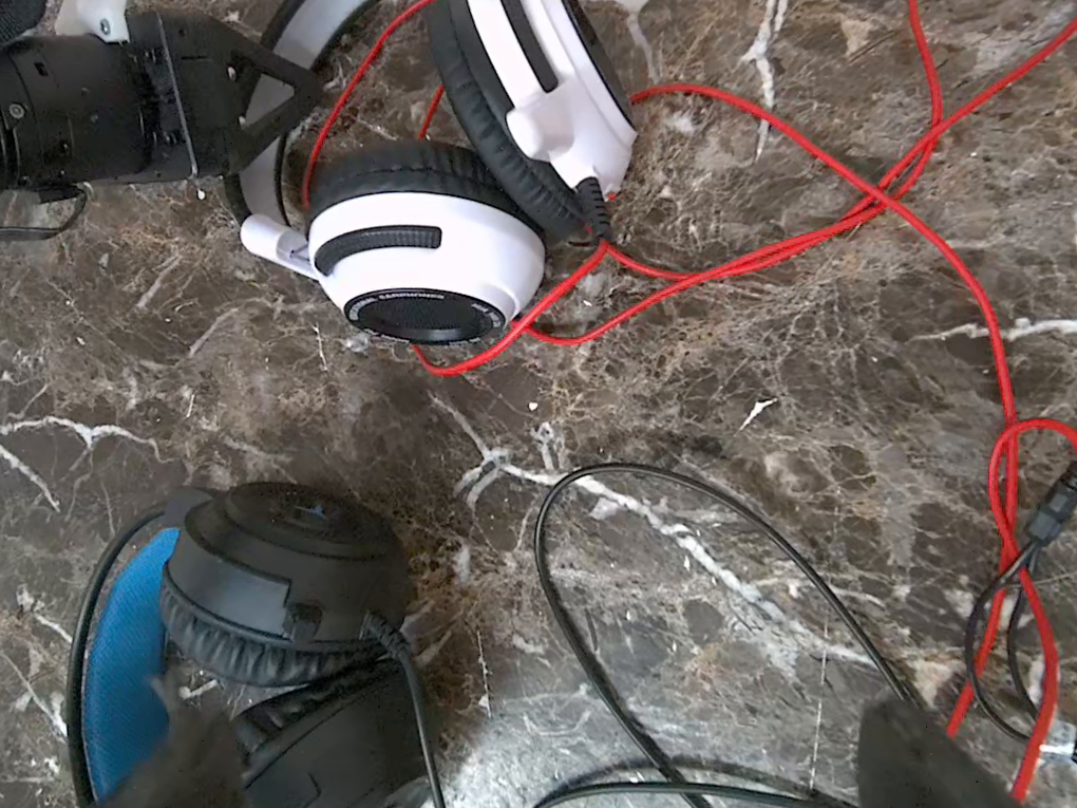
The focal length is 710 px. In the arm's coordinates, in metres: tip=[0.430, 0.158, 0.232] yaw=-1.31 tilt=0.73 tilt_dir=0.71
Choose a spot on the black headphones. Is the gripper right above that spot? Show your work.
Black headphones: pixel (269, 567)
Where the gripper would land: (736, 560)
Gap right in the picture ≈ -0.161 m
Gap up in the picture ≈ 0.001 m
Picture right, in the arm's axes = (cos(yaw), sin(yaw)) = (cos(-1.31), sin(-1.31)) = (0.258, -0.966)
Picture up, in the arm's axes = (-sin(yaw), cos(yaw)) = (0.966, 0.258)
Move = gap right × picture right + gap up × picture up = -0.161 × (0.258, -0.966) + 0.001 × (0.966, 0.258) = (-0.041, 0.156) m
Target = tip + move = (0.430, 0.158) + (-0.041, 0.156) = (0.389, 0.314) m
Length of the move = √((-0.041)² + 0.156²) = 0.161 m
Lined up (within 0.02 m)? 0.161 ≥ 0.02, so no
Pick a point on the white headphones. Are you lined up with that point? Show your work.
White headphones: pixel (423, 250)
Where the gripper would land: (736, 560)
Gap right in the picture ≈ -0.098 m
Gap up in the picture ≈ 0.109 m
Picture right, in the arm's axes = (cos(yaw), sin(yaw)) = (cos(-1.31), sin(-1.31)) = (0.258, -0.966)
Picture up, in the arm's axes = (-sin(yaw), cos(yaw)) = (0.966, 0.258)
Move = gap right × picture right + gap up × picture up = -0.098 × (0.258, -0.966) + 0.109 × (0.966, 0.258) = (0.080, 0.123) m
Target = tip + move = (0.430, 0.158) + (0.080, 0.123) = (0.510, 0.281) m
Length of the move = √(0.080² + 0.123²) = 0.147 m
Lined up (within 0.02 m)? 0.147 ≥ 0.02, so no
